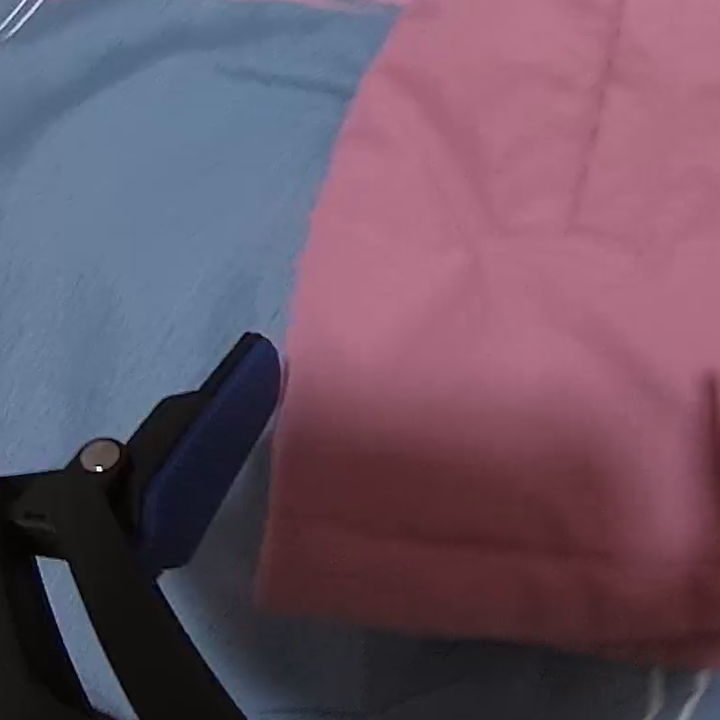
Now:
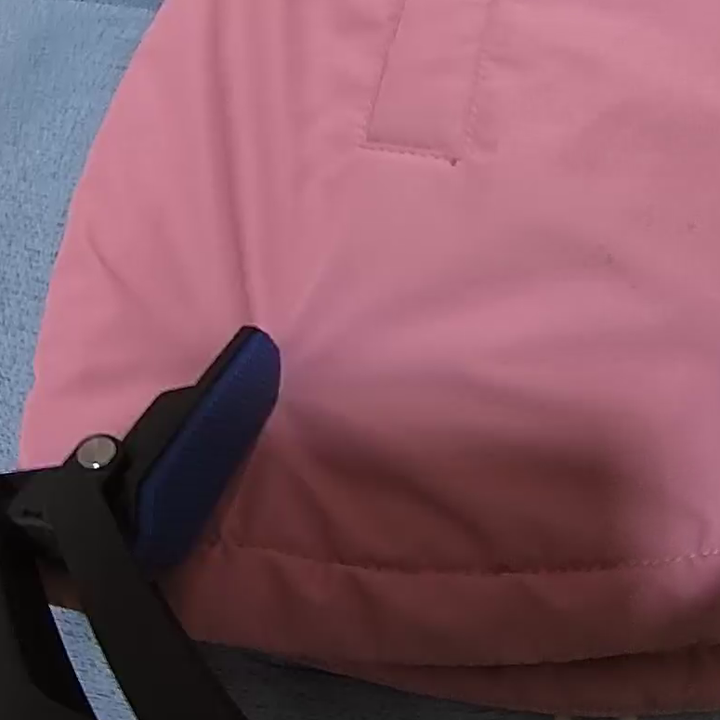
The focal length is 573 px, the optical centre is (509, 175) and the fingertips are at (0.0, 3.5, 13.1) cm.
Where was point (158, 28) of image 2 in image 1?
[355, 120]
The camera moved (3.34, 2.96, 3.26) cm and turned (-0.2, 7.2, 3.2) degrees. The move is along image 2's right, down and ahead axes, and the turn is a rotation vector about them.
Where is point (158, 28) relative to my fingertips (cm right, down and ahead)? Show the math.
Same point in image 1: (355, 120)
Lens distortion: too large to triangulate
Estimated depth ≈ 12.9 cm
Right of the camera ≈ -9.4 cm
Down from the camera ≈ -4.0 cm
From the fingertips = (right, down, depth) - fingertips = (-9.4, -4.0, 12.9) - (0.0, 3.5, 13.1) = (-9.4, -7.5, -0.2) cm
Is that point where the fingertips would close? no
